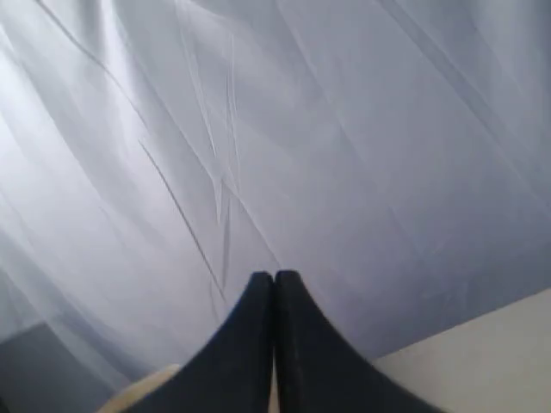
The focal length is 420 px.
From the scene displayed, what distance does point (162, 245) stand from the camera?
35.95 inches

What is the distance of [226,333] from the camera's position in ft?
0.275

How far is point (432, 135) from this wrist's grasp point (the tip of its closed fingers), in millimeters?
667

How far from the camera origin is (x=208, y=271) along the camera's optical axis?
0.893 meters

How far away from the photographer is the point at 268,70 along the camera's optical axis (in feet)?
2.555

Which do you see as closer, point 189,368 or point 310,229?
point 189,368

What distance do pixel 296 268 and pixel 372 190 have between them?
8.48 inches

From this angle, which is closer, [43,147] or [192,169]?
[192,169]

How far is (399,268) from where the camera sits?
773 millimetres

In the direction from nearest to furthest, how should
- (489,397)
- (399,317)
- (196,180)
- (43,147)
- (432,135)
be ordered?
(489,397) < (432,135) < (399,317) < (196,180) < (43,147)

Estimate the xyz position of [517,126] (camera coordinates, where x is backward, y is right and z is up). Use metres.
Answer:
(-0.681, 0.387, 0.097)

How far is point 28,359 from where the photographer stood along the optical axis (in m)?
1.226

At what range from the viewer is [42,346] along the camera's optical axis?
1.195 meters

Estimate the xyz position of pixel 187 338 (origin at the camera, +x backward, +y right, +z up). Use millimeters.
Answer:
(-946, -194, -334)

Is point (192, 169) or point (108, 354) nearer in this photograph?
point (192, 169)

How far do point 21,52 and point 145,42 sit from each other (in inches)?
12.05

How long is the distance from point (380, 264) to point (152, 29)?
622 mm

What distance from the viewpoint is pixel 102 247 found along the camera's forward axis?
37.76 inches

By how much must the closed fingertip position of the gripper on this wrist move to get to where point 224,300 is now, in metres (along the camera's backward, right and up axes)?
(-0.776, -0.105, -0.206)

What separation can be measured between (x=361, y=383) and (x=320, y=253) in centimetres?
75.6

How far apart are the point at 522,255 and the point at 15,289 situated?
3.706 feet

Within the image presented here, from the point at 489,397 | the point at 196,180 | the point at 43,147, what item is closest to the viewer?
the point at 489,397

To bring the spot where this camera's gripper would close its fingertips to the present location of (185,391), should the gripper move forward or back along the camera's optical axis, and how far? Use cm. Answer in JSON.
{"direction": "back", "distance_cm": 5.6}

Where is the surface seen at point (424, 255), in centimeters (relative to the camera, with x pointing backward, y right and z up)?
(-75.5, 26.6, -12.1)

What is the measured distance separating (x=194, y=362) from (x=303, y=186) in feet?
2.397

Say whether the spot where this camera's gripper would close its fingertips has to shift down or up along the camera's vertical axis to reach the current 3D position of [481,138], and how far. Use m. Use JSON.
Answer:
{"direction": "up", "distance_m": 0.113}

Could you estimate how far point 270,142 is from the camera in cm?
80.2
